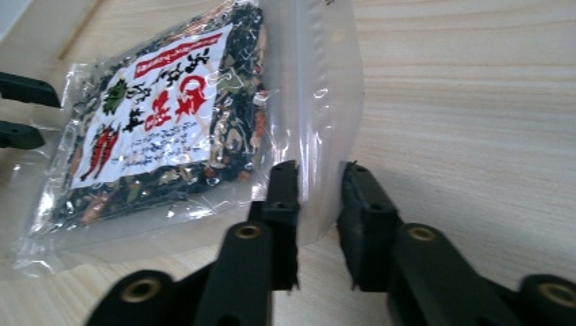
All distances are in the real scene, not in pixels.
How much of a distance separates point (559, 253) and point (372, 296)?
2.23 inches

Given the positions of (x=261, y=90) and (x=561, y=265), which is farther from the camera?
(x=261, y=90)

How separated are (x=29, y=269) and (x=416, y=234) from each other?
260 millimetres

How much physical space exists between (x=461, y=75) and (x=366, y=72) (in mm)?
40

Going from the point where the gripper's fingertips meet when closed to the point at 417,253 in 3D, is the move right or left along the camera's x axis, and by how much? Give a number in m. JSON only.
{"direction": "right", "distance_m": 0.018}

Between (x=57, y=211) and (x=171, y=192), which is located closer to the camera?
(x=171, y=192)

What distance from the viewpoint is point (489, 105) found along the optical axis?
11.1 centimetres

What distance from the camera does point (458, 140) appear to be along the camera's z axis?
4.39 inches

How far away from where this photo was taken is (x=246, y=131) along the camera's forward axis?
0.469ft

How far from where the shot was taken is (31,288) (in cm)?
19.9

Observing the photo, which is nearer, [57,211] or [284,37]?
[284,37]

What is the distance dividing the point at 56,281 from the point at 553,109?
0.892ft

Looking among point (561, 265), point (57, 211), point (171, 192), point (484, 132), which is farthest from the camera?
point (57, 211)

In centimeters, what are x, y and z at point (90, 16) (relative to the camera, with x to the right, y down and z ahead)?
(-24.4, -18.0, 36.2)

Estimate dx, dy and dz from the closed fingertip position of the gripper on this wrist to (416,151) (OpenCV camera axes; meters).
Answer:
(0.042, -0.011, 0.005)

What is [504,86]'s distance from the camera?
0.363 feet

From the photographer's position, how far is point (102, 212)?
0.169m

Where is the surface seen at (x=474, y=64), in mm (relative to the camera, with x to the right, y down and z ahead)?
(76, -40, 119)

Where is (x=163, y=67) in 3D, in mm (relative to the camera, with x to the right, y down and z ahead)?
(-83, -64, 198)

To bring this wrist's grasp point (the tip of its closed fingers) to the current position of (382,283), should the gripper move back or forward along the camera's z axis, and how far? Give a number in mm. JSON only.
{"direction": "back", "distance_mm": 39}

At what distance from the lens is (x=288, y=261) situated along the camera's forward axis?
78mm

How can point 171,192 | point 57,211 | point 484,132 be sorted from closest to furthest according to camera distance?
point 484,132 < point 171,192 < point 57,211

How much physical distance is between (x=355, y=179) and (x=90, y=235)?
0.536 feet

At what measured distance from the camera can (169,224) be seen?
0.144 metres

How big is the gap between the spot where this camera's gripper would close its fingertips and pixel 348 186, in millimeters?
27

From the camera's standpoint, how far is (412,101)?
0.126 metres
